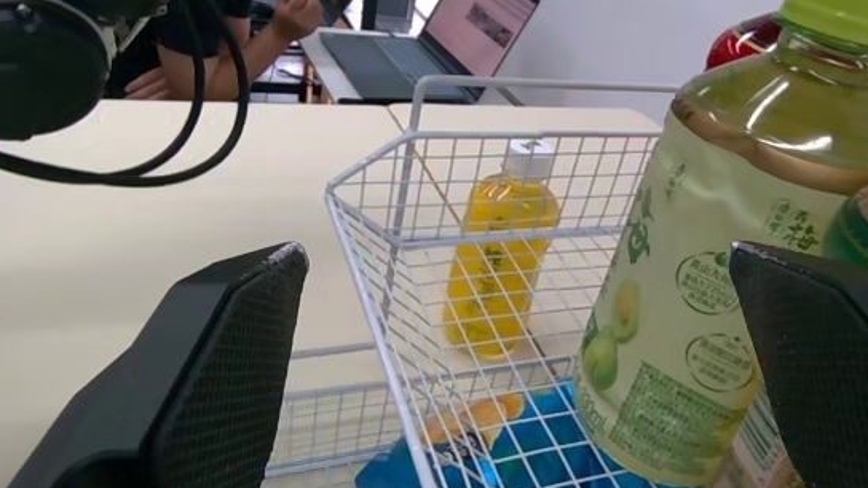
In a depth map coloured red for near and blue for far, would the white cap located at (528, 160) be redder than the laptop?
yes
Switching sharp focus from the laptop to the small yellow bottle located at (487, 292), should the focus distance move farther or nearer?
nearer
